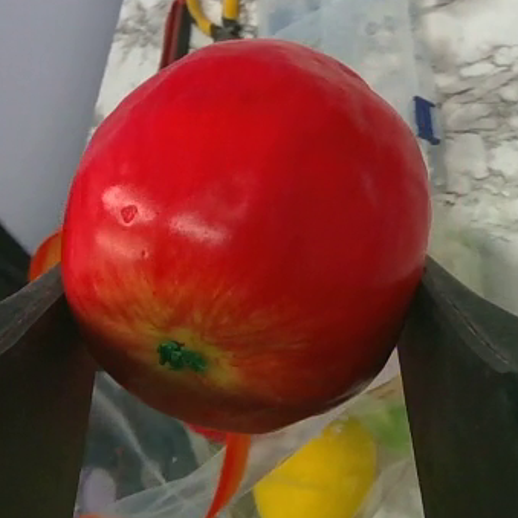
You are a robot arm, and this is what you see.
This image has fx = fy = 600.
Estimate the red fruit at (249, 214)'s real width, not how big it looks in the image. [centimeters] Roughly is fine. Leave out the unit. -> 6
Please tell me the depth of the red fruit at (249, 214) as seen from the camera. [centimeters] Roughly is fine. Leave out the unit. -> 9
